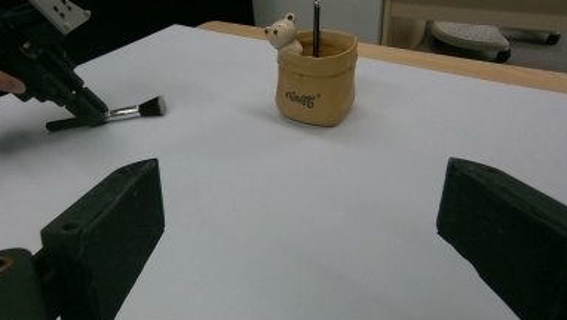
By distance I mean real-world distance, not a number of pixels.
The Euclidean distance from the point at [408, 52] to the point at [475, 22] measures 41.2 inches.
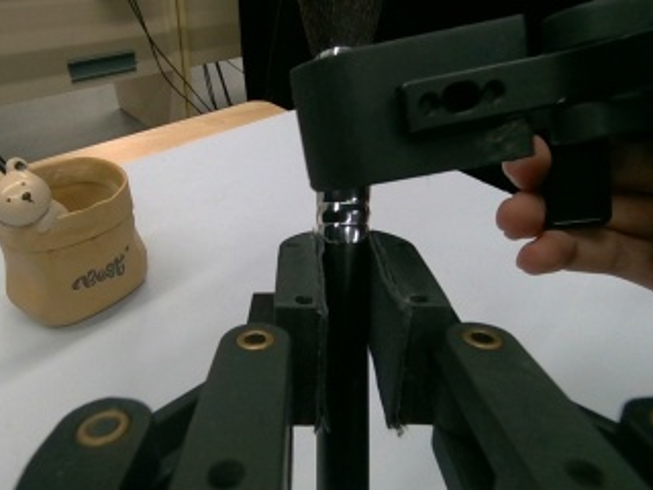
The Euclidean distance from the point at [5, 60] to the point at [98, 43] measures 10.4 inches.
